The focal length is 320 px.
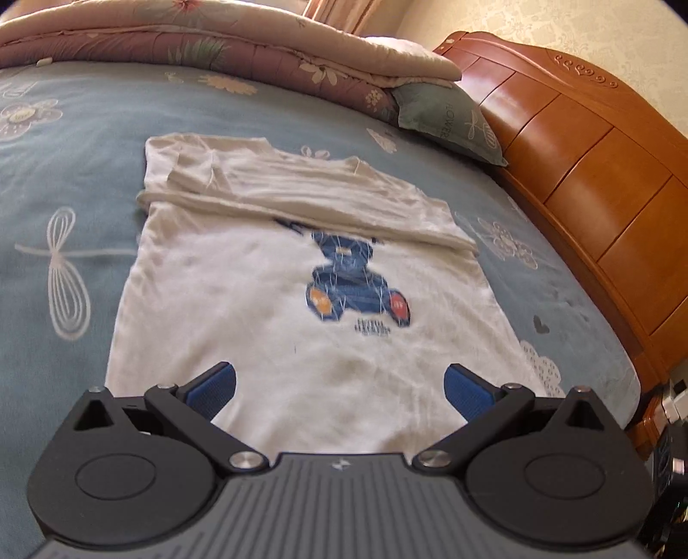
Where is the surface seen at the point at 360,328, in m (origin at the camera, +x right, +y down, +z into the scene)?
(0.016, 0.032, 0.264)

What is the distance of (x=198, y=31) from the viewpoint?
0.588 m

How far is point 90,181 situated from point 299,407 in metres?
0.301

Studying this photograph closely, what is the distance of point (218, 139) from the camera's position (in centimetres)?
38.2

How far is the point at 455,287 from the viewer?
14.83 inches

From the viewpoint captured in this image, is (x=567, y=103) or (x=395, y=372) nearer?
(x=395, y=372)

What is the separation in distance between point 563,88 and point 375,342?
1.241 m

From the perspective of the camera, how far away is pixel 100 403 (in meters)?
0.072

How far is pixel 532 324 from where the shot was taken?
413 mm

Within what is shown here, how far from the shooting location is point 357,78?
83.5 centimetres

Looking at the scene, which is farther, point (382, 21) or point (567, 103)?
point (382, 21)

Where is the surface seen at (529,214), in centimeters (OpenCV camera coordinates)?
(60.2, -24.1, 87.7)

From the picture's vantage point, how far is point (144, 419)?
8.0 cm

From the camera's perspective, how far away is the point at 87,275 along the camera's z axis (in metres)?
0.183

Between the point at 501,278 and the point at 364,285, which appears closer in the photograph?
the point at 364,285

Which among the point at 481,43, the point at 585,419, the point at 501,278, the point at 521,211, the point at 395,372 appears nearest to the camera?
the point at 585,419

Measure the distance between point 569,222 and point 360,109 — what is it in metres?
0.720

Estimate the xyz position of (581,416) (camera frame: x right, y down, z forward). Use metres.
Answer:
(0.073, 0.039, 0.071)

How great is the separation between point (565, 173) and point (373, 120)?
2.061 feet

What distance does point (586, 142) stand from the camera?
0.718 meters

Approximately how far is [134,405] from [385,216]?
0.378 meters

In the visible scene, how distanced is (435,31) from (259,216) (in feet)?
7.070

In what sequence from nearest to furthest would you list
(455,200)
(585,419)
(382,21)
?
(585,419) → (455,200) → (382,21)
